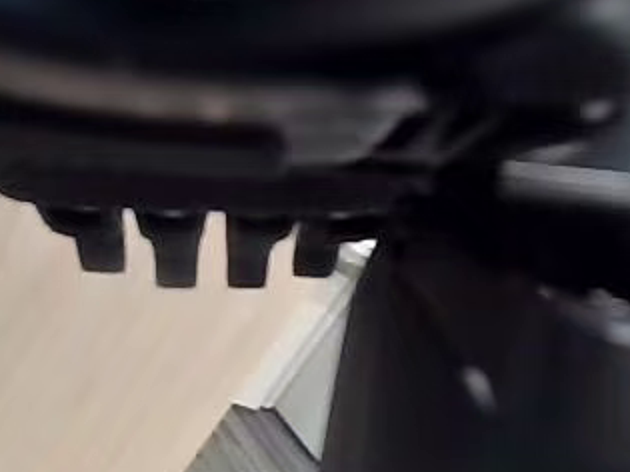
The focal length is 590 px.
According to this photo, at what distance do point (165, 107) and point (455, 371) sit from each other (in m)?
0.063

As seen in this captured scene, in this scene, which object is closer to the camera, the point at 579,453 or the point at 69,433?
the point at 579,453

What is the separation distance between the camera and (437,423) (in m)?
0.103

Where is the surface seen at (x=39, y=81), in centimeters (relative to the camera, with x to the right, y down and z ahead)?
(-3.9, -2.2, 8.2)

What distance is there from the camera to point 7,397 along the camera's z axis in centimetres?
51.4

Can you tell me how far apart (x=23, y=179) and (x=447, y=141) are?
0.071 m

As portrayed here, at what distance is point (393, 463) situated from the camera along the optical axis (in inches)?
4.21

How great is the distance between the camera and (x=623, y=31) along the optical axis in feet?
0.279

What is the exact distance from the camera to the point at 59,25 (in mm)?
78

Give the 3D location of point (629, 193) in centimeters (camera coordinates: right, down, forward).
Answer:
(4.7, -0.6, 10.1)

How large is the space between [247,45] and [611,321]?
6.7 centimetres

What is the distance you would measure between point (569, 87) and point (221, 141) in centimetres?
4.8

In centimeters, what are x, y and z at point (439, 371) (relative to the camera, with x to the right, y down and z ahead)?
(2.1, 2.3, 10.3)

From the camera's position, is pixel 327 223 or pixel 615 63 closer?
pixel 615 63

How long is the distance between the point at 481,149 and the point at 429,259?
0.76 inches

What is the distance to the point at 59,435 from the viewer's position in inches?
22.70

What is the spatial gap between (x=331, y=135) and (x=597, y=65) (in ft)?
0.115

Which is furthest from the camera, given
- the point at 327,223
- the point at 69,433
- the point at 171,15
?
the point at 69,433

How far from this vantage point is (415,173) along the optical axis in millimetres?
105

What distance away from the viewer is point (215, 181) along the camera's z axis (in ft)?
0.338

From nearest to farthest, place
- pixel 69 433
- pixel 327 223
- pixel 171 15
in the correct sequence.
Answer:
1. pixel 171 15
2. pixel 327 223
3. pixel 69 433

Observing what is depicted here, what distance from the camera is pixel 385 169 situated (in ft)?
0.340

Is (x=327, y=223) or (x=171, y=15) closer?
(x=171, y=15)
